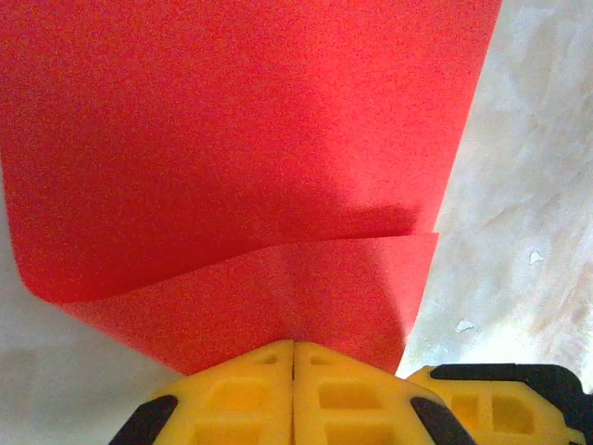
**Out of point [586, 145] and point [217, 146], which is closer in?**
point [217, 146]

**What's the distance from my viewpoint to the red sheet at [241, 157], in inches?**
2.6 inches

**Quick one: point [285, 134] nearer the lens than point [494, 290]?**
yes

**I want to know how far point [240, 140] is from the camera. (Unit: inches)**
2.6 inches

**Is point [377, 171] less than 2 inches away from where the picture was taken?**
no

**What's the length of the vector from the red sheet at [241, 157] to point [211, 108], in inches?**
0.4 inches

